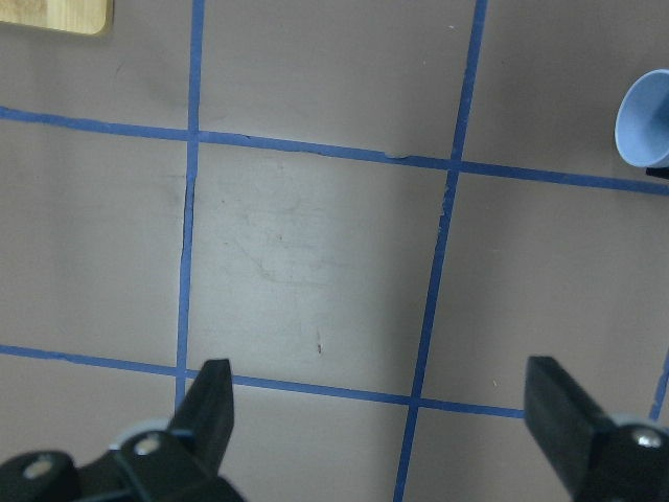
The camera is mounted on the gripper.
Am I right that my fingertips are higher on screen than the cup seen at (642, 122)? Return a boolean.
False.
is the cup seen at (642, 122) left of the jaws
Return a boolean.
False
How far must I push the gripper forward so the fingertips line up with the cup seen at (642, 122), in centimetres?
28.4 centimetres along the approach axis.
